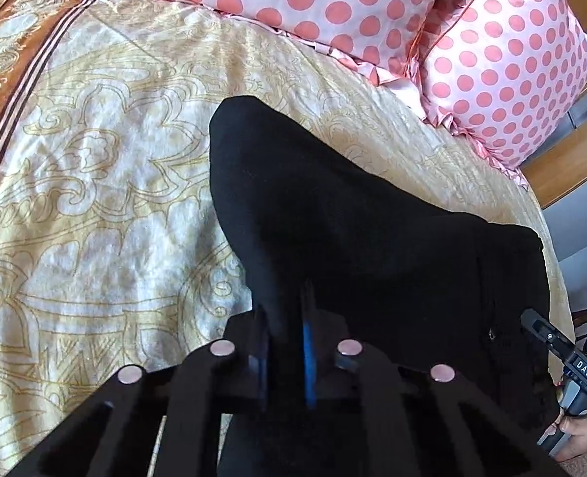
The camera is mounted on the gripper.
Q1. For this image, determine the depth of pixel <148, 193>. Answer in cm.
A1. Depth: 13.9 centimetres.

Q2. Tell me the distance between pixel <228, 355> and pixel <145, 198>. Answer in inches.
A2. roughly 3.8 inches

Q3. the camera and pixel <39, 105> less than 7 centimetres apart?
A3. No.

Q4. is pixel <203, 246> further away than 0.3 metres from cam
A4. No.

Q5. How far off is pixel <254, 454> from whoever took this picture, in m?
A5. Roughly 0.090 metres from the viewpoint.

